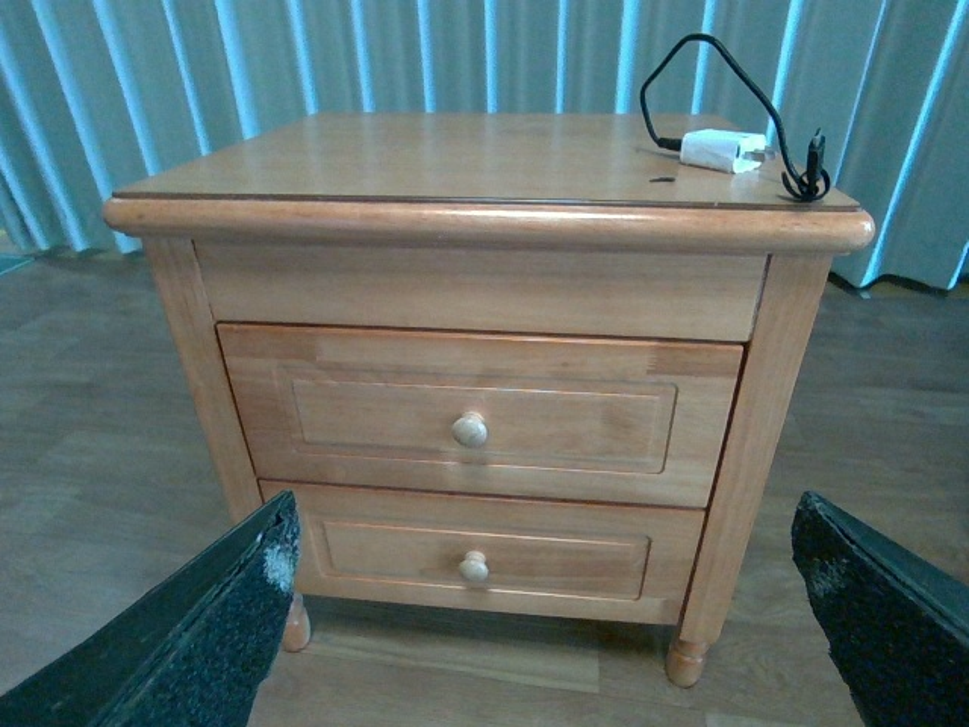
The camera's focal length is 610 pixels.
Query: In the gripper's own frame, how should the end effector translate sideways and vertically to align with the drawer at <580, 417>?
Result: Right 6.0 cm; down 18.0 cm.
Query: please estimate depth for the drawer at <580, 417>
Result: 44.0 cm.
